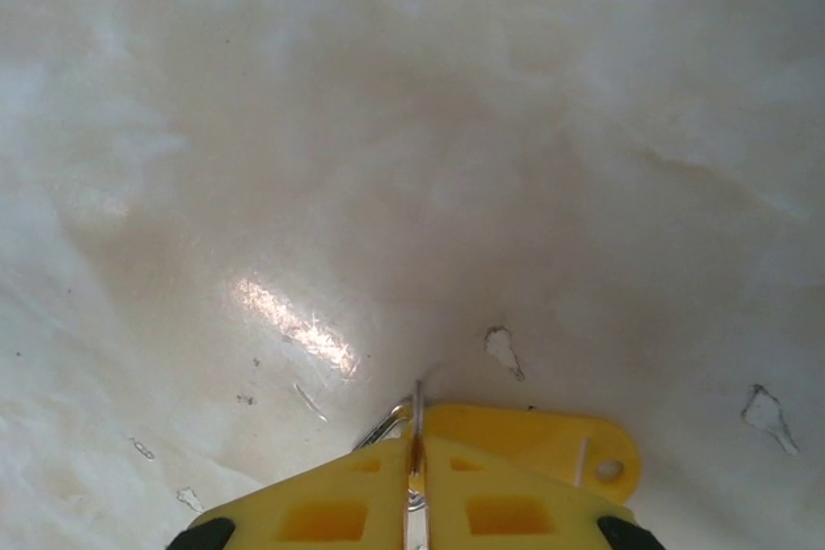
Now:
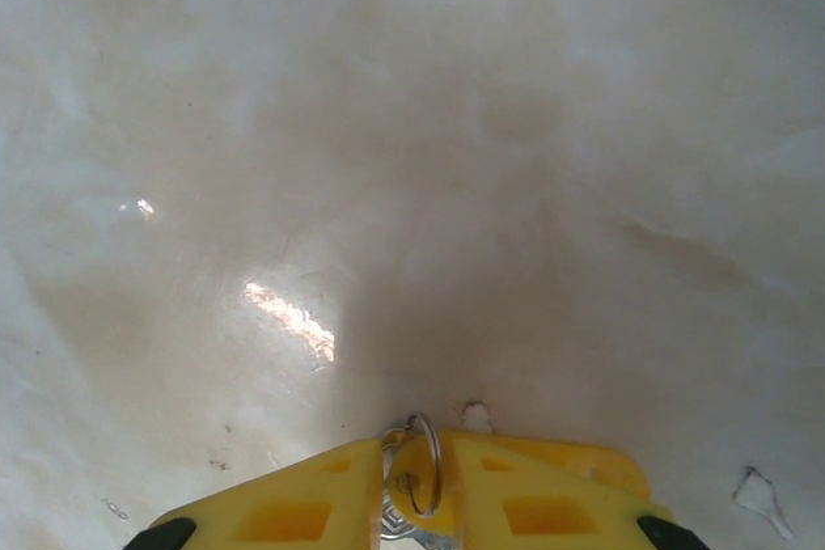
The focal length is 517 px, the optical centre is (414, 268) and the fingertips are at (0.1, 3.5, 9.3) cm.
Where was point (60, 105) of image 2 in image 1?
[100, 43]
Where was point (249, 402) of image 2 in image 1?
[276, 335]
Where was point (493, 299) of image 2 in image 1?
[513, 226]
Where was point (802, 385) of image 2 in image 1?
[807, 303]
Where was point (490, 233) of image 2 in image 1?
[512, 161]
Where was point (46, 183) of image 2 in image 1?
[84, 121]
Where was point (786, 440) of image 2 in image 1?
[791, 358]
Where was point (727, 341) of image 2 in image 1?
[736, 262]
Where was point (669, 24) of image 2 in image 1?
out of view
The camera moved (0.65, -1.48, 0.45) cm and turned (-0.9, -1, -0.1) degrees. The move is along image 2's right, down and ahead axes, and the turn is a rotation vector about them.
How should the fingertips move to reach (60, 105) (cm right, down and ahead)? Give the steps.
Same point in image 1: (100, 43)
Lens distortion: small
With the camera's turn undone = (100, 43) rotated by (0.9, 1, 0.1) degrees = (110, 35)
Disparity in y = 35 - 105 = -70 px
Pixels from centre = 35 - 268 = -233 px
Depth = (focal length * move down - pixels from centre * move ahead) / disparity = (517 * (-1.48) - (-233) * 0.45) / (-70) = (-765.16 - (-104.85)) / (-70) = -660.31 / (-70) = 9.4 cm
Right of the camera = (x - centre x) * depth / focal length = (60 - 414) * 9.4 / 517 = -6.4 cm
Down from the camera = (y - centre y) * depth / focal length = (105 - 268) * 9.4 / 517 = -3.0 cm
Offset = (right, down, depth) - fingertips = (-6.4, -3.0, 9.4) - (0.1, 3.5, 9.3) = (-6.5, -6.5, 0.1) cm
Between the fingers? no
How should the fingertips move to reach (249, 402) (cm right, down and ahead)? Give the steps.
Same point in image 1: (276, 335)
Lens distortion: small
With the camera's turn undone = (276, 335) rotated by (0.9, 1, 0.1) degrees = (286, 326)
Disparity in y = 326 - 402 = -76 px
Pixels from centre = 326 - 268 = 58 px
Depth = (focal length * move down - pixels from centre * move ahead) / disparity = (517 * (-1.48) - 58 * 0.45) / (-76) = (-765.16 - 26.1) / (-76) = -791.26 / (-76) = 10.4 cm
Right of the camera = (x - centre x) * depth / focal length = (249 - 414) * 10.4 / 517 = -3.3 cm
Down from the camera = (y - centre y) * depth / focal length = (402 - 268) * 10.4 / 517 = 2.7 cm
Offset = (right, down, depth) - fingertips = (-3.3, 2.7, 10.4) - (0.1, 3.5, 9.3) = (-3.4, -0.8, 1.1) cm
Between the fingers? maybe
